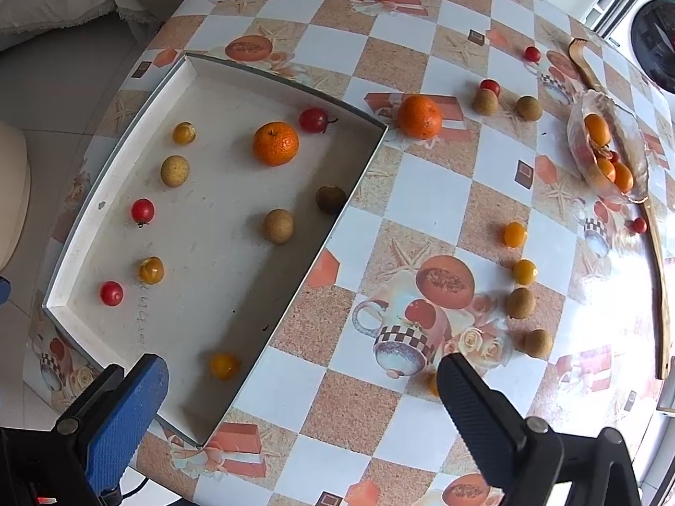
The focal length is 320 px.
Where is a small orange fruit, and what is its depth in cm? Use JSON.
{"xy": [276, 144], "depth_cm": 23.7}
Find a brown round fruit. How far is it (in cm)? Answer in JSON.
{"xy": [174, 167], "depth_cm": 24.8}
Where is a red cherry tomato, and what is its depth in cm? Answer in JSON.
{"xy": [110, 289], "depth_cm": 24.8}
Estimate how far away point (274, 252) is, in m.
0.26
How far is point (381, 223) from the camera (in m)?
0.25
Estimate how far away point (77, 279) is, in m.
0.27
